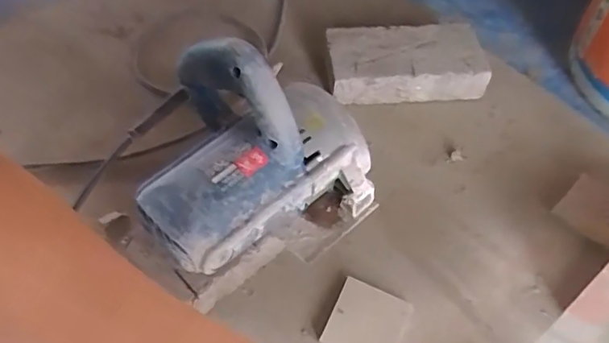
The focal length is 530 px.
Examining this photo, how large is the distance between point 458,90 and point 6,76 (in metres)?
0.576

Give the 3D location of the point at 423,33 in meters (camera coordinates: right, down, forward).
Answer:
(0.153, -0.178, 0.679)

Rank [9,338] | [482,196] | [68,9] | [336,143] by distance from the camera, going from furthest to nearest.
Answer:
[68,9] > [482,196] > [336,143] > [9,338]

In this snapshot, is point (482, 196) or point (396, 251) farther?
point (482, 196)

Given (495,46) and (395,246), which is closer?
(395,246)

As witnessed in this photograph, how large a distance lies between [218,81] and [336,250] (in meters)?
0.215

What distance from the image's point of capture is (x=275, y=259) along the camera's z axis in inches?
20.89

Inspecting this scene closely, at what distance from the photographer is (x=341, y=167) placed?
0.489m

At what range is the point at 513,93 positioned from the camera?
2.306ft

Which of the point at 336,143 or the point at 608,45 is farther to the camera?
the point at 608,45

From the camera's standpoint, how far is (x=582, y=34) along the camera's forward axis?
0.737 m

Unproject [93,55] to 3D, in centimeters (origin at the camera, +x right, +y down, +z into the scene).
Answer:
(-27.9, -15.3, 69.4)

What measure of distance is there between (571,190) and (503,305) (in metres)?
0.173

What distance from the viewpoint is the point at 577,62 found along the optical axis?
0.730 m

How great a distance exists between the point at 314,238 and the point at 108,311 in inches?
10.85

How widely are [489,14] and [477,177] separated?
1.143ft

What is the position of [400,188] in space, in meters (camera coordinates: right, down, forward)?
(0.109, 0.020, 0.594)

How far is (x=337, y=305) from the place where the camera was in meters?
0.498

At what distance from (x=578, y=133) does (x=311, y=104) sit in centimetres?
39.5

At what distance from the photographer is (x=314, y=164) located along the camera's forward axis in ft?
1.543

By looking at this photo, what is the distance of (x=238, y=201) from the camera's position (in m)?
0.431

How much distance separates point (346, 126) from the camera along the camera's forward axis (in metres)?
0.486

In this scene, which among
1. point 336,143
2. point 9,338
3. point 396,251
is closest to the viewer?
point 9,338
